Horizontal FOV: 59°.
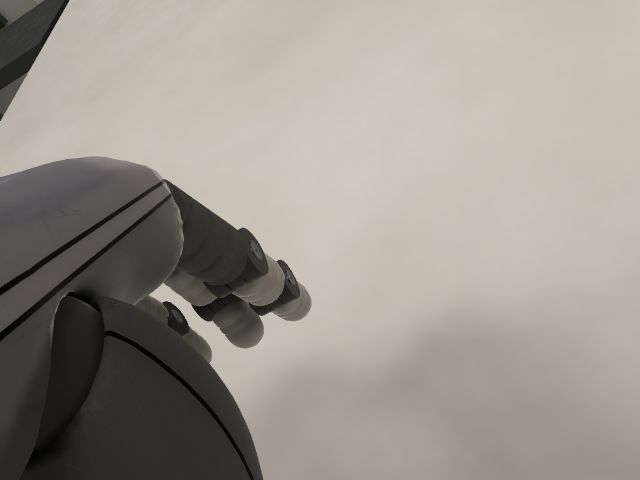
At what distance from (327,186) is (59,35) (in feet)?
3.403

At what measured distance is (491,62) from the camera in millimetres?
447

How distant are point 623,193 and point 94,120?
0.711 meters

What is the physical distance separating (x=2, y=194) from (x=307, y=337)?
0.304 meters

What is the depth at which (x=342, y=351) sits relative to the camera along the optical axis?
0.352m

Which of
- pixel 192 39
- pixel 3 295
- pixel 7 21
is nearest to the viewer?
pixel 3 295

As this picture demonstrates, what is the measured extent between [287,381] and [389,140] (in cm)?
20.8

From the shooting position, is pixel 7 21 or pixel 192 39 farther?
pixel 7 21

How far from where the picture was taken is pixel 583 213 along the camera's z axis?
326 millimetres

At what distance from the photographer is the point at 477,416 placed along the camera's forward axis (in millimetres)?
287

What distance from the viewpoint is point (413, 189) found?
0.406 m

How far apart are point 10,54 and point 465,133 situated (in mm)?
2235

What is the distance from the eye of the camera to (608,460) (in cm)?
24.7

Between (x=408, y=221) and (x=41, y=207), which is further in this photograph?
(x=408, y=221)

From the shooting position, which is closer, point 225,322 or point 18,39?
point 225,322

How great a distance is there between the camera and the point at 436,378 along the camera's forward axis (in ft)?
1.017

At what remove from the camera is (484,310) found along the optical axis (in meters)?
0.320

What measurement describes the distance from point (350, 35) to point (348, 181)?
8.51 inches

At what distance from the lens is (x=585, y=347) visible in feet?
0.920

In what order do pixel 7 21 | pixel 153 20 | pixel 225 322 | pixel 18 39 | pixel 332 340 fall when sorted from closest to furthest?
1. pixel 225 322
2. pixel 332 340
3. pixel 153 20
4. pixel 18 39
5. pixel 7 21

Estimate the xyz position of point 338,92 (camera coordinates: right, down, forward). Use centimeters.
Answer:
(1.7, -13.9, 53.3)

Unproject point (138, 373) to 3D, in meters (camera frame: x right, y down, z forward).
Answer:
(-0.024, 0.017, 0.074)

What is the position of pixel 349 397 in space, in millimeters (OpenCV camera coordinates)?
(17, 92, 330)
